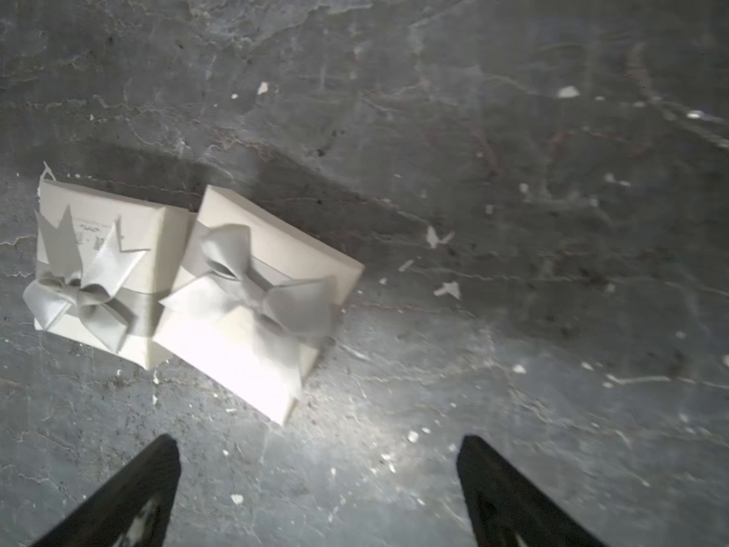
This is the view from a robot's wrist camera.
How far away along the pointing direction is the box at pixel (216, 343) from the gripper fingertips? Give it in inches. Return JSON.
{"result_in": 1.7}
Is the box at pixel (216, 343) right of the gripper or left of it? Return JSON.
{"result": "left"}
